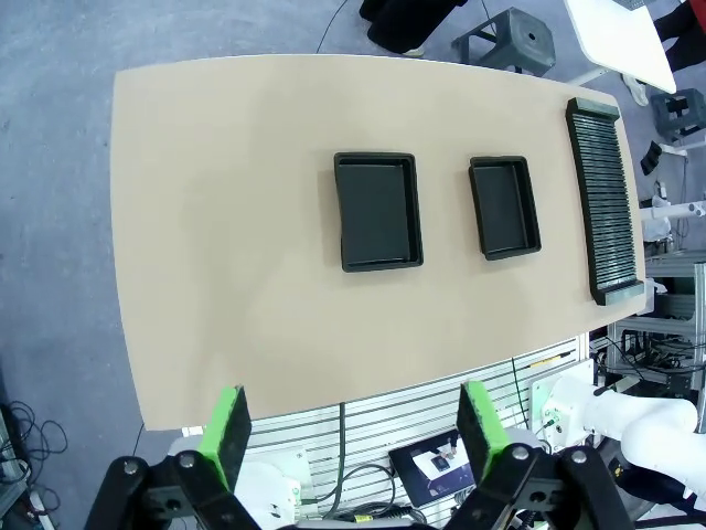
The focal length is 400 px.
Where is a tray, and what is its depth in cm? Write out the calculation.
Position in the image: (376, 182)
Edges: (341, 212), (417, 207)
Size in pixels = sqrt((417 - 341)**2 + (212 - 207)**2) = 76 px
Actual size ~ 12.8 cm
Distance = focal length * actual size / size in pixels = 400 * 12.8 / 76 = 67.4 cm
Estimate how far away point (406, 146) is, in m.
0.674
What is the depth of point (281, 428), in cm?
74.3
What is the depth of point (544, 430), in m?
0.907
